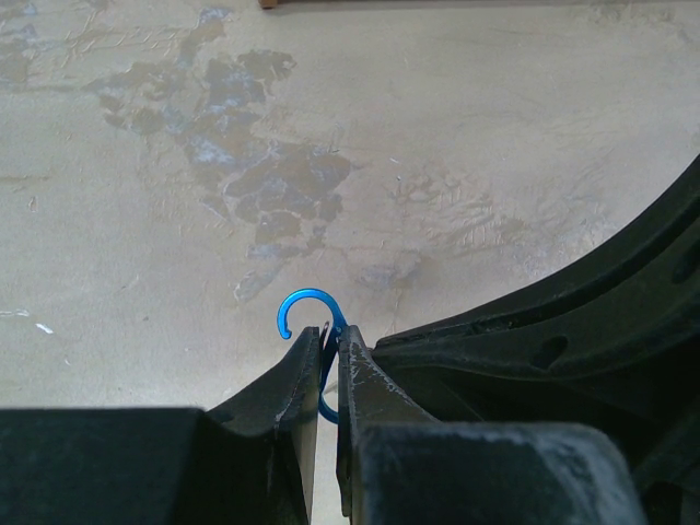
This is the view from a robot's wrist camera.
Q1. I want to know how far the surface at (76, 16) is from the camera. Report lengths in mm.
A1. 271 mm, roughly.

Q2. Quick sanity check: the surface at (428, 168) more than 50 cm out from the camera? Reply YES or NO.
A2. NO.

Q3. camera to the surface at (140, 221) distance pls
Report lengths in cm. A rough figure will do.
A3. Roughly 26 cm from the viewpoint.

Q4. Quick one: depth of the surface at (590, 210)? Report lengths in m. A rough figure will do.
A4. Depth: 0.31 m.

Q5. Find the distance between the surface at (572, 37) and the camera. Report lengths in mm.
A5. It's about 338 mm away.

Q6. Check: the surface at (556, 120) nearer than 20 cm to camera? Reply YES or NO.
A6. NO.

